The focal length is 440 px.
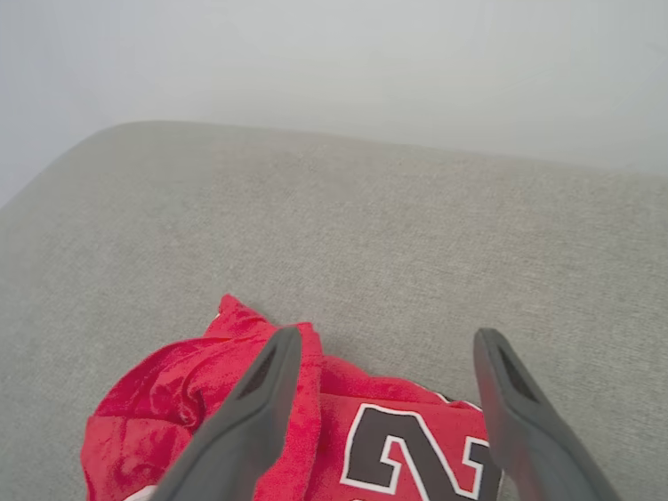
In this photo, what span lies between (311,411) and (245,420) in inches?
5.31

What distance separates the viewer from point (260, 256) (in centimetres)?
36.6

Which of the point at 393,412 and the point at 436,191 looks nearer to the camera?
the point at 393,412

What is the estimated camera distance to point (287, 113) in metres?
0.735

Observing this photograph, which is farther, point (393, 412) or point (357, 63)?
point (357, 63)

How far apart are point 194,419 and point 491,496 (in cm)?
15.2

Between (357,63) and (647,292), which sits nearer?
(647,292)

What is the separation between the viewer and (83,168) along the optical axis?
575 millimetres

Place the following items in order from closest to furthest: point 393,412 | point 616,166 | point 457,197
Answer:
point 393,412
point 457,197
point 616,166

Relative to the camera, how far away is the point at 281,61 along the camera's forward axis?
25.96 inches

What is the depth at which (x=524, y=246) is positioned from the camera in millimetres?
304

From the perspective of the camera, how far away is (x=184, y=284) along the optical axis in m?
0.370

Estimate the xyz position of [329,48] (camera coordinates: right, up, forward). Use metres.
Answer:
(-0.005, 0.271, 0.598)

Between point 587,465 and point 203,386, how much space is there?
19.6 centimetres

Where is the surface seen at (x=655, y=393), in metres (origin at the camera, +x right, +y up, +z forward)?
(0.175, -0.078, 0.217)

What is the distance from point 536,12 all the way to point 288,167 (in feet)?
0.991

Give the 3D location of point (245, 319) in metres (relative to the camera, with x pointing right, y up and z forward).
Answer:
(-0.057, -0.045, 0.292)

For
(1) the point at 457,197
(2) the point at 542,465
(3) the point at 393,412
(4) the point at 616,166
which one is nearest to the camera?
(2) the point at 542,465

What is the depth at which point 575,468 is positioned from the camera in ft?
0.207

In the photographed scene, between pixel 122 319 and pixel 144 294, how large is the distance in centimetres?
2.5

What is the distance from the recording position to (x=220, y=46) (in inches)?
27.48

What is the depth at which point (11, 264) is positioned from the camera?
0.466m

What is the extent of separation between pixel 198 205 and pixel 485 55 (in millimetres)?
360
